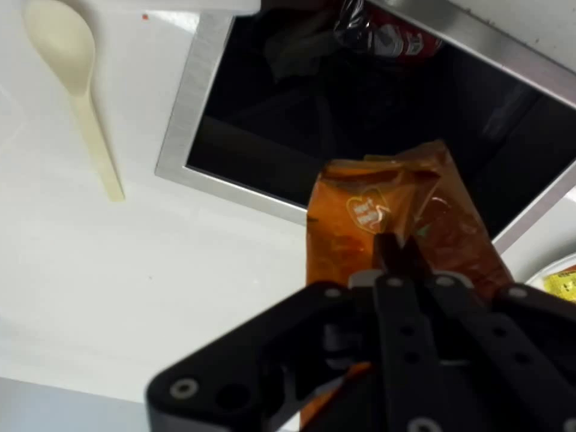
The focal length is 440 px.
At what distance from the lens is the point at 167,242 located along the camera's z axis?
37.2cm

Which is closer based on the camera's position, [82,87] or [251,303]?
[82,87]

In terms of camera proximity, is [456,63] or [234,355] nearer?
[234,355]

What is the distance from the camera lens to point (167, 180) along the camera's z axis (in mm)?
330

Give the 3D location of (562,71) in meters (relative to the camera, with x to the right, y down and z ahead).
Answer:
(0.169, -0.089, 0.263)

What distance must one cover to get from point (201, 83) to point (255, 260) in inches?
6.41

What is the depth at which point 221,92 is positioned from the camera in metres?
0.291

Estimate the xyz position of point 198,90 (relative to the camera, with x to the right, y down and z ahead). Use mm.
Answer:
(-56, -79, 281)

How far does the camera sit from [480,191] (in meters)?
0.338

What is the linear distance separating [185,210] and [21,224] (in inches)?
5.20

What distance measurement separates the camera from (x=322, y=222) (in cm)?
17.3

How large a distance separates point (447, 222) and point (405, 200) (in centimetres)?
1.7

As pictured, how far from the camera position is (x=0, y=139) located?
311mm

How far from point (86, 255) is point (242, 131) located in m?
0.183

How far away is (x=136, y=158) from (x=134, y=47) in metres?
0.080

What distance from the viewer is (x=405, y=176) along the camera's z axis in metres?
0.168

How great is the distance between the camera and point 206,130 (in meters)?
0.308

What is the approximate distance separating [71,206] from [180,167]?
0.097 metres

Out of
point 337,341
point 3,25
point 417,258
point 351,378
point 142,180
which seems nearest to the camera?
point 351,378

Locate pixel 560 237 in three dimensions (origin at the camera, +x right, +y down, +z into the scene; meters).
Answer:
(0.226, 0.018, 0.355)

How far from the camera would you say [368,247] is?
0.537 feet

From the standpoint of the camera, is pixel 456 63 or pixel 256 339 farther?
pixel 456 63

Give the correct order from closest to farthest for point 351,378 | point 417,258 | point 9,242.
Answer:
1. point 351,378
2. point 417,258
3. point 9,242
